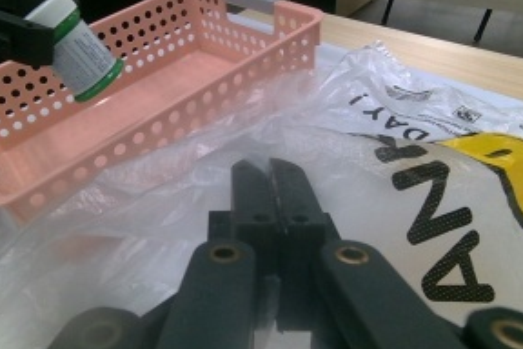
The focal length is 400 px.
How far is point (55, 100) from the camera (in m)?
0.425
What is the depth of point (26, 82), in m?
0.398
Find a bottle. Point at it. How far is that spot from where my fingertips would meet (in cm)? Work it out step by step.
Where the fingertips would meet: pixel (259, 197), depth ≈ 11.2 cm
Bottle: pixel (86, 66), depth ≈ 22.9 cm
Ahead = object depth - fingertip depth = 22.9 - 11.2 = 11.7 cm
Right of the fingertips ≈ -9.1 cm
Down from the fingertips ≈ -6.8 cm
Distance = √(ahead² + right² + down²) = √(11.7² + (-9.1)² + (-6.8)²) = 16.3 cm
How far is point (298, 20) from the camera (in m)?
0.350
